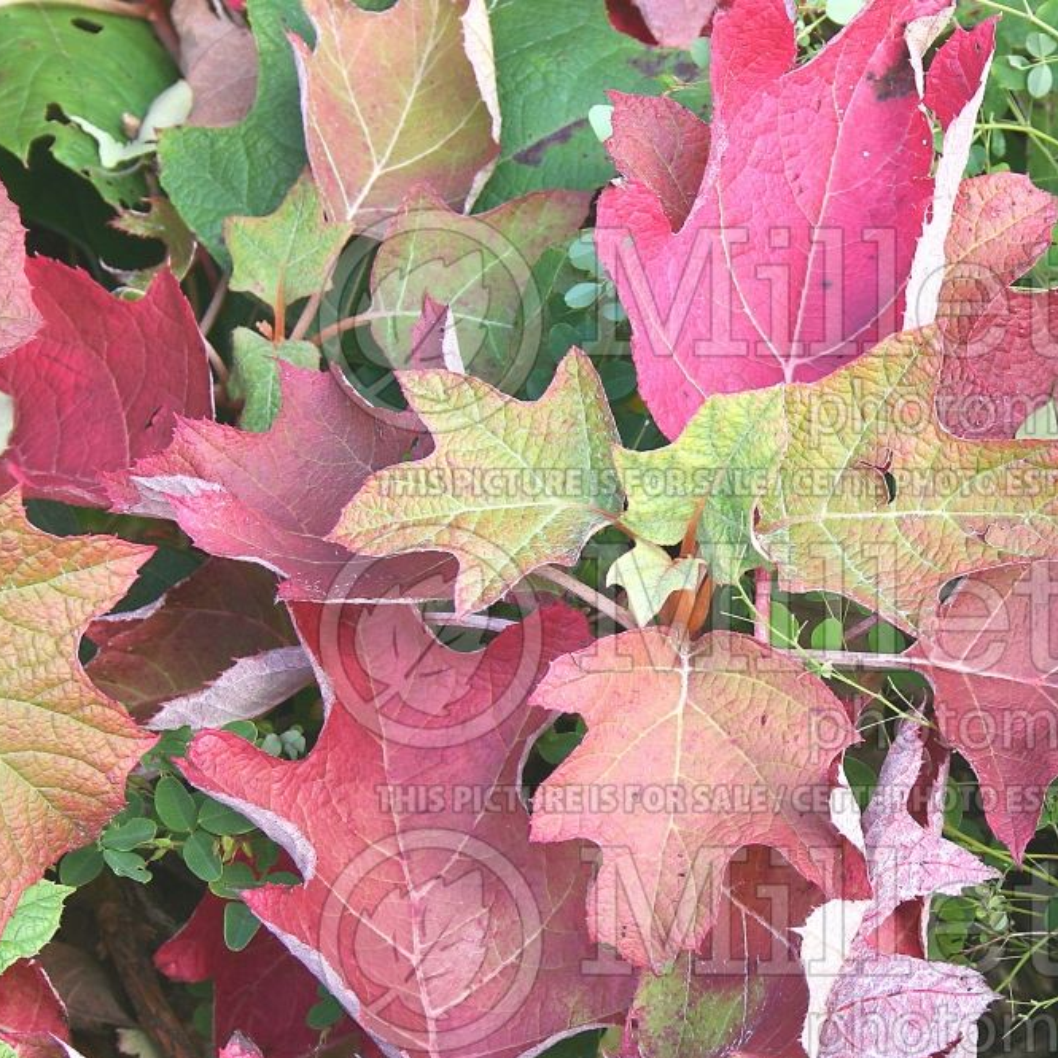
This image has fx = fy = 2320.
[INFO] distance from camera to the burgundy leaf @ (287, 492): 67.4cm
